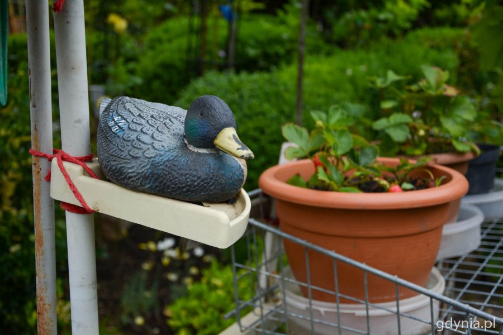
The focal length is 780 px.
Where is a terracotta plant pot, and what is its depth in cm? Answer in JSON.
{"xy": [362, 230], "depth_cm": 115.6}
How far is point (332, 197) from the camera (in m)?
1.14
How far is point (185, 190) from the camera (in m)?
0.88
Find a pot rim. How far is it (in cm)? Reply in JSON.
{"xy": [362, 199], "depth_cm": 113.0}
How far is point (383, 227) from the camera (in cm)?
115.2
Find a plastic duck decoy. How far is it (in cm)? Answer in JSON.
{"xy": [172, 148], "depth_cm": 89.9}
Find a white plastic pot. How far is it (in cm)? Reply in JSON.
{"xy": [461, 233], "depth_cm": 134.6}
